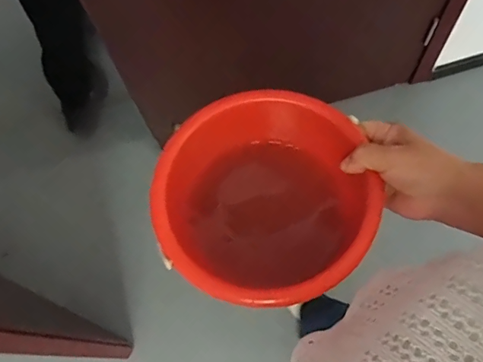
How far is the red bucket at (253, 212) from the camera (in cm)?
44.2
